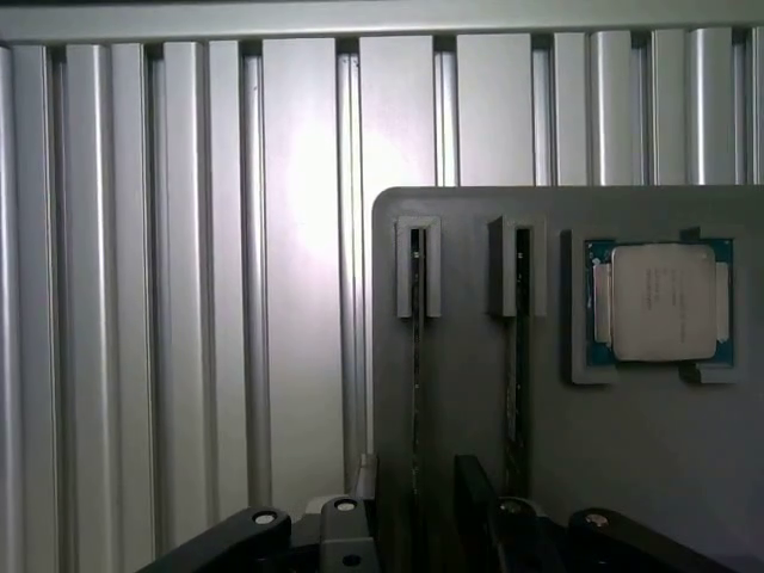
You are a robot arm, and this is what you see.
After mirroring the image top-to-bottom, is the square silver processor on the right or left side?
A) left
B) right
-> B)
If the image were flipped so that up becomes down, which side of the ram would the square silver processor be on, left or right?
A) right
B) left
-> A)
